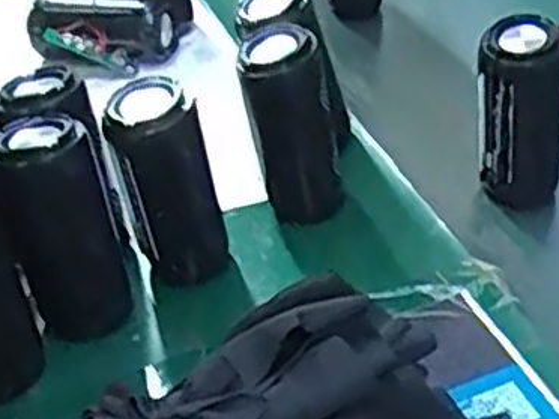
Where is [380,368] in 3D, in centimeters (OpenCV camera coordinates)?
(5.1, 8.0, 47.0)

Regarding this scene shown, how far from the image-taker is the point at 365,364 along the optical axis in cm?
46.5

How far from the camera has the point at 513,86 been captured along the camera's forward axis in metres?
0.65

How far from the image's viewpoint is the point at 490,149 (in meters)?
0.69

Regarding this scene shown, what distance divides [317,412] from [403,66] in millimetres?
612

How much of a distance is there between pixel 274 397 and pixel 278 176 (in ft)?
0.85

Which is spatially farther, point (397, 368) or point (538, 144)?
point (538, 144)

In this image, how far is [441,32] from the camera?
1153 millimetres

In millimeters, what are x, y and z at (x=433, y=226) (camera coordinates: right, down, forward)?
(112, 12, 681)

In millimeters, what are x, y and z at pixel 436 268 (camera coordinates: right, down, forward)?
(111, 41, 660)

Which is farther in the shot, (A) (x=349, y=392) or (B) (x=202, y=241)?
(B) (x=202, y=241)

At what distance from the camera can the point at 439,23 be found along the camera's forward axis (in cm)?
117.7

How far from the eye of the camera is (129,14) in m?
0.87

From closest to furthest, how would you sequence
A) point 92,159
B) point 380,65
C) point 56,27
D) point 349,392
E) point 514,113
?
point 349,392 → point 92,159 → point 514,113 → point 56,27 → point 380,65

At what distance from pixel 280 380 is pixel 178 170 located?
20.1 centimetres

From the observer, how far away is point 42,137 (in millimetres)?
560

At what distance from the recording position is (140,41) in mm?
876

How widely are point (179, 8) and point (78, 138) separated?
368 mm

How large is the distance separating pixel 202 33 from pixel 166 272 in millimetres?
352

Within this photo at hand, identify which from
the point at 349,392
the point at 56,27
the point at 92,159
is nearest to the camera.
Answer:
the point at 349,392

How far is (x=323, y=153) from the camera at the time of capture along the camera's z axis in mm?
689

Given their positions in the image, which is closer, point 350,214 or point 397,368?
point 397,368

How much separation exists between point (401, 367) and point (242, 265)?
226 millimetres
